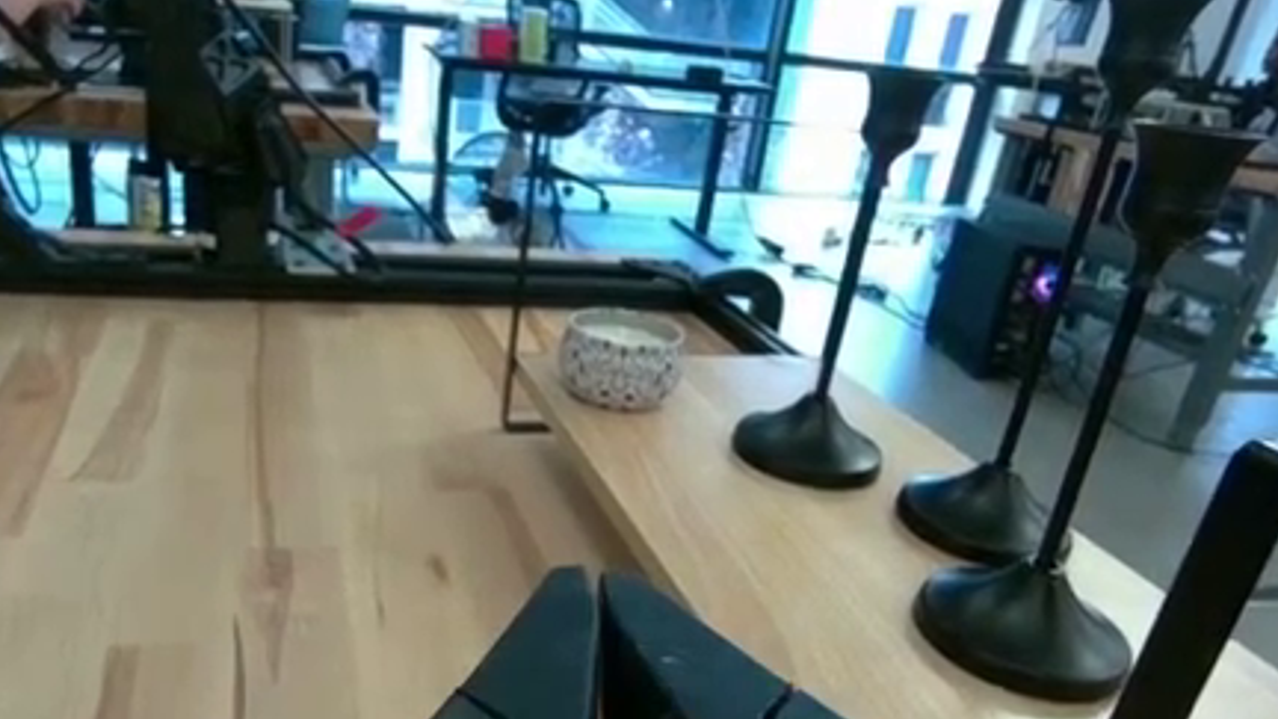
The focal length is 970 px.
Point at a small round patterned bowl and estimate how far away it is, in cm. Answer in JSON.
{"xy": [619, 341], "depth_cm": 50.5}
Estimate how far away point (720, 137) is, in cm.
407.1
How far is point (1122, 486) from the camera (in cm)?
267.1
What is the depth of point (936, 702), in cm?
29.3
